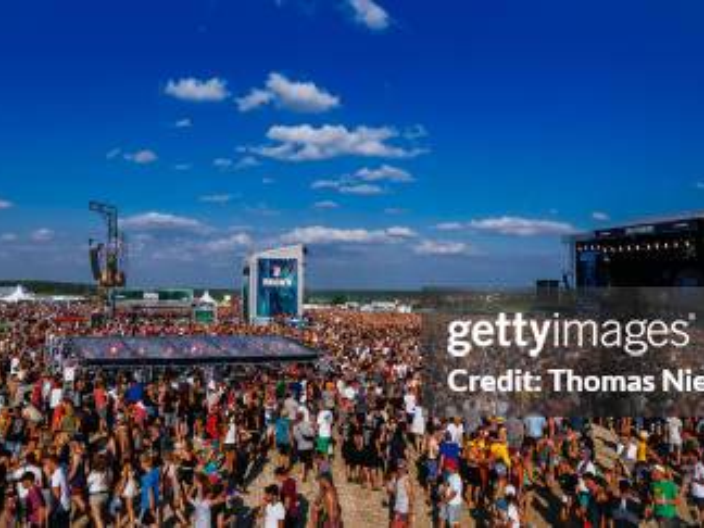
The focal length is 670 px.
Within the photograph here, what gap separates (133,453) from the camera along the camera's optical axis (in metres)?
9.81

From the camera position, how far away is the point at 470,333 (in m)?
14.3

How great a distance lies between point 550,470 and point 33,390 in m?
9.61

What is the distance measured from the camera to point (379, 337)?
30820mm

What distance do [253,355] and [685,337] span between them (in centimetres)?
1036

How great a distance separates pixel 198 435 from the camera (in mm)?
11137

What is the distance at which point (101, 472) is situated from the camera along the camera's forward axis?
25.9ft

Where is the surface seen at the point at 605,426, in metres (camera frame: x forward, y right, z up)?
(16.26, 5.90, -3.84)

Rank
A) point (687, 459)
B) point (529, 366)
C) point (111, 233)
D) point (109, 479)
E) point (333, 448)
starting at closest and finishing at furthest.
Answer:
point (109, 479) < point (687, 459) < point (333, 448) < point (529, 366) < point (111, 233)

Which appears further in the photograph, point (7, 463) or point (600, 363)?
point (600, 363)

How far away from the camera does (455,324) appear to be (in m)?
13.9

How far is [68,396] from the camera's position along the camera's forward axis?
1297cm

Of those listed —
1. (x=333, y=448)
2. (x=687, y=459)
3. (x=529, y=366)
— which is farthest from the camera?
(x=529, y=366)

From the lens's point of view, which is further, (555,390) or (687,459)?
(555,390)

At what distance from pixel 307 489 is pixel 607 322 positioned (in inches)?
317

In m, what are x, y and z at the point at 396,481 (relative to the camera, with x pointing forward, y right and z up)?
(8.37, 0.53, -2.70)

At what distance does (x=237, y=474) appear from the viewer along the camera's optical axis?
416 inches

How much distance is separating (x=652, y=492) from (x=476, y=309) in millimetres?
14241

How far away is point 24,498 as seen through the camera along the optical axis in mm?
7277

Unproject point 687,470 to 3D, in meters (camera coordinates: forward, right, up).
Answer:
(9.83, 4.70, -2.91)

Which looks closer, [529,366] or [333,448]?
[333,448]

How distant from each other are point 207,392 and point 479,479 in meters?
6.08

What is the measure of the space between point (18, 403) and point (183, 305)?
114ft
